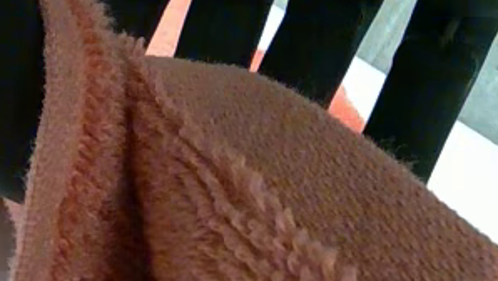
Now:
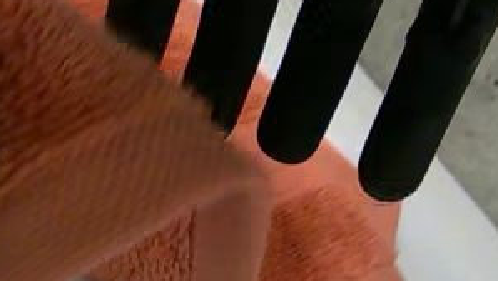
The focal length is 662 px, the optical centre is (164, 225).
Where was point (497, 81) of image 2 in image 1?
out of view
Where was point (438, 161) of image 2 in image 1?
out of view
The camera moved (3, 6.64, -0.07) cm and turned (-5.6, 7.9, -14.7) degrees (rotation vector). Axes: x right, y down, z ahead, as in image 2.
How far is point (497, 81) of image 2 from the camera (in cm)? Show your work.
Match in image 1: out of view, so can't triangulate
Estimated depth ≈ 56.8 cm
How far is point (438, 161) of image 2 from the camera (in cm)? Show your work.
Match in image 1: out of view, so can't triangulate
Estimated depth ≈ 59.9 cm
